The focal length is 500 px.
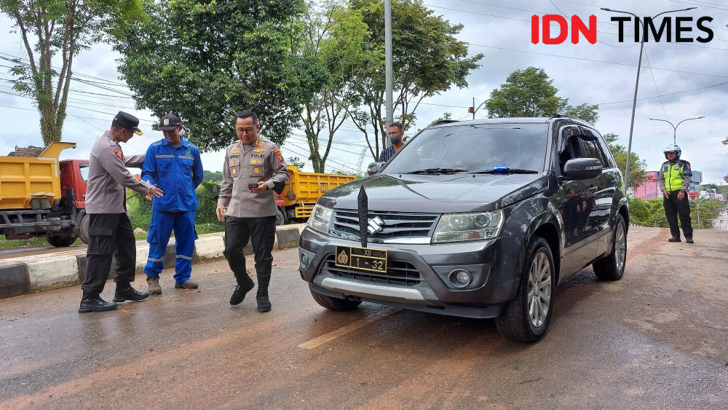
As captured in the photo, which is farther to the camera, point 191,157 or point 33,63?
point 33,63

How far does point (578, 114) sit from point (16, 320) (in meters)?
43.8

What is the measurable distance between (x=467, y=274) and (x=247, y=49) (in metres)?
15.6

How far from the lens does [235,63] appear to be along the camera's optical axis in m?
17.4

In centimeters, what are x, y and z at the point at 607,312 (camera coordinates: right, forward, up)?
(215, 442, -94)

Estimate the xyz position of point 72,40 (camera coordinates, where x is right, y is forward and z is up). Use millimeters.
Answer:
(-9063, 15578, 5114)

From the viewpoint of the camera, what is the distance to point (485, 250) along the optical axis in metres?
3.10

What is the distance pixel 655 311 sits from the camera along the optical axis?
446 centimetres

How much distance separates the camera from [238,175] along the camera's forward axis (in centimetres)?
466

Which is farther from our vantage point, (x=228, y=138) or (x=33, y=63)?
(x=228, y=138)

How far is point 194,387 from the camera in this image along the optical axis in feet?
9.58

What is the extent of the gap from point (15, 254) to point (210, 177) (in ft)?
41.7

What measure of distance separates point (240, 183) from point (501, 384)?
2.86 m

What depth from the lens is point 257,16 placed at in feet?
56.7

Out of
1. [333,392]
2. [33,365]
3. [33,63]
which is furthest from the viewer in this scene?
[33,63]

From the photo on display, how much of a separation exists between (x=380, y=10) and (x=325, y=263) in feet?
70.8

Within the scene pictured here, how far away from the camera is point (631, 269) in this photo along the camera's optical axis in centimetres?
664

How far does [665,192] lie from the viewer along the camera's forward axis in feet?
33.1

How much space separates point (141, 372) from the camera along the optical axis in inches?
126

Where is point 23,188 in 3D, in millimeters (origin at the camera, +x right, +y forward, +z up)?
(-6717, 9891, 316)

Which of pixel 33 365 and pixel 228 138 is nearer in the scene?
pixel 33 365

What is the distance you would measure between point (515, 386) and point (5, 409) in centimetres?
282

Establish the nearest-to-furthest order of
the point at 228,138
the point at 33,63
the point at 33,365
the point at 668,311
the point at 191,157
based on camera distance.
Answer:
the point at 33,365
the point at 668,311
the point at 191,157
the point at 33,63
the point at 228,138
